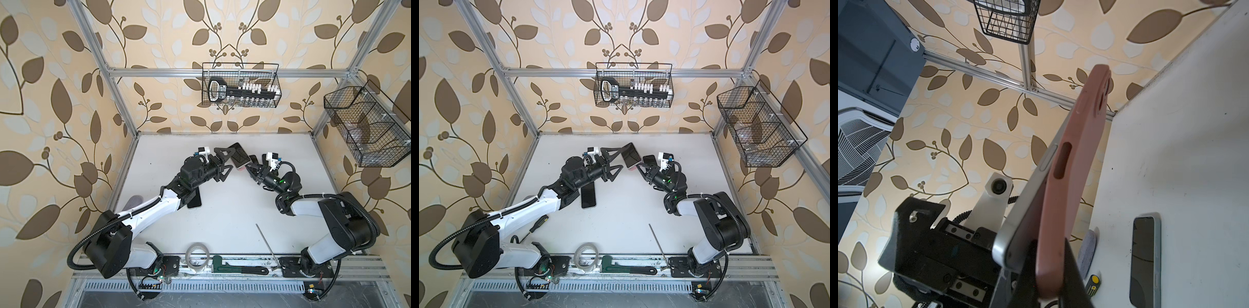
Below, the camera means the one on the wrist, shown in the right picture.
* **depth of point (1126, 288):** 36 centimetres
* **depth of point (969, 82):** 85 centimetres
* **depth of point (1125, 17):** 39 centimetres
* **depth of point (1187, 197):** 27 centimetres
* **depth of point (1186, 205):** 27 centimetres
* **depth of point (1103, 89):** 12 centimetres
